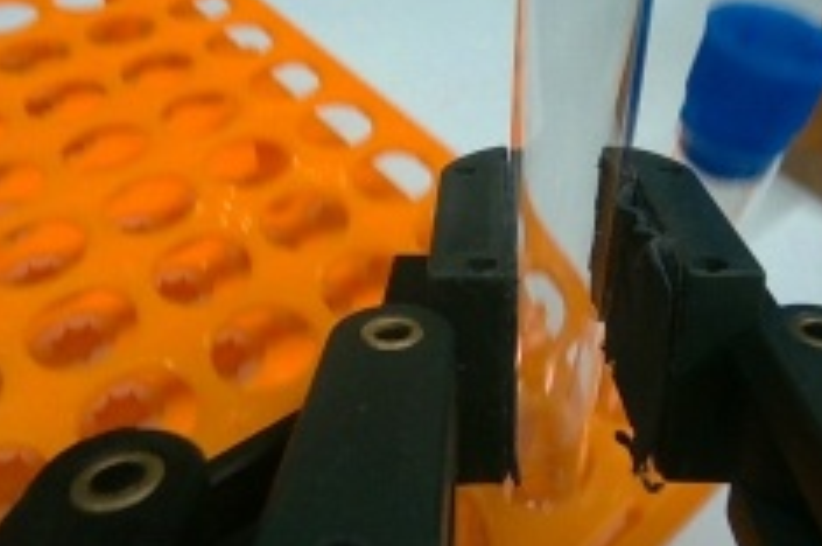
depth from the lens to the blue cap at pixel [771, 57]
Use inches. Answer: 3.5 inches.
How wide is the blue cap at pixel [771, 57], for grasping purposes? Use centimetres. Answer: 1.5 centimetres.
